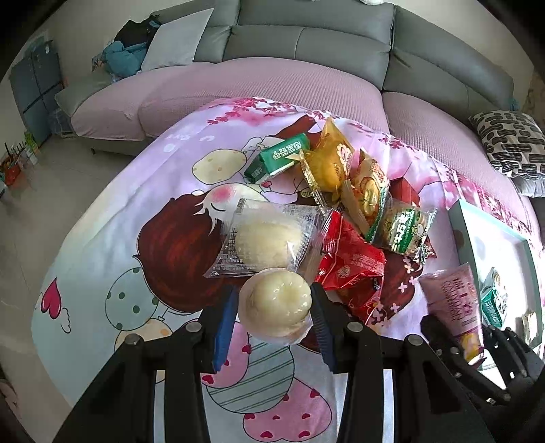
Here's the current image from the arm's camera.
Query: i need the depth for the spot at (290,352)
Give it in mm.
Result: 146 mm
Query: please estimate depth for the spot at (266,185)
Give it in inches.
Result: 9 in
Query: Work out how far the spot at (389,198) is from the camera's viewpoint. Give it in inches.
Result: 7 in
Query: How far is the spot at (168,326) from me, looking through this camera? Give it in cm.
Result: 14 cm
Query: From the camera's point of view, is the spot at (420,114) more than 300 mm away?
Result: yes
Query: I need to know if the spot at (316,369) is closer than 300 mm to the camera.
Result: yes
